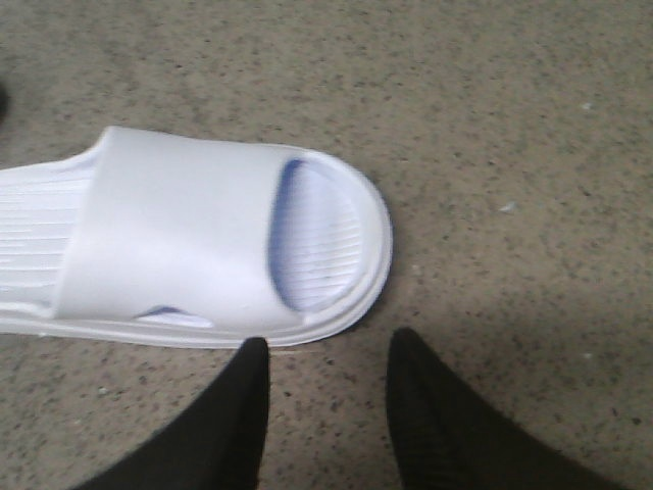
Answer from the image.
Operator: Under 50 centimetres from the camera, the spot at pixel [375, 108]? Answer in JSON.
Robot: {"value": true}
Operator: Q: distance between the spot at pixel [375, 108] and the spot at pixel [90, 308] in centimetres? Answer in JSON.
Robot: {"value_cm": 17.1}
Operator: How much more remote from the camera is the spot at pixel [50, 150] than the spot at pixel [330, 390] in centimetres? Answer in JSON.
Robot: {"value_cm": 8.7}
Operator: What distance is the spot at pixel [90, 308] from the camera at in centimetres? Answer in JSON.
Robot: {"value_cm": 19.8}
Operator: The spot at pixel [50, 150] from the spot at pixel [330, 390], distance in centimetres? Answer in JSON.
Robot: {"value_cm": 21.9}
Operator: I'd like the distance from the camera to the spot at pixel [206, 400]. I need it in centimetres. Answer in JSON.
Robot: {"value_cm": 8.5}
